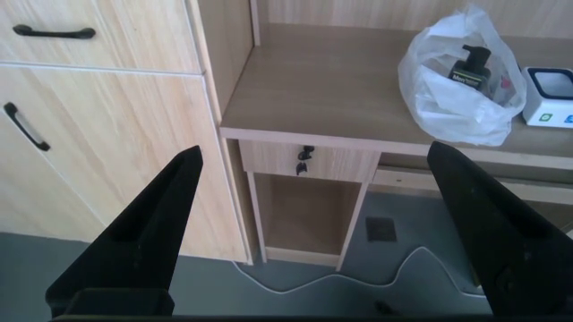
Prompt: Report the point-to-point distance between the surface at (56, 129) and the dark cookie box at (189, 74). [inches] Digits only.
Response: can't see any dark cookie box

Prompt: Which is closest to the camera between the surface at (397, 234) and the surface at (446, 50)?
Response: surface at (446, 50)

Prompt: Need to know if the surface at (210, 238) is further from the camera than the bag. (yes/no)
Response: yes

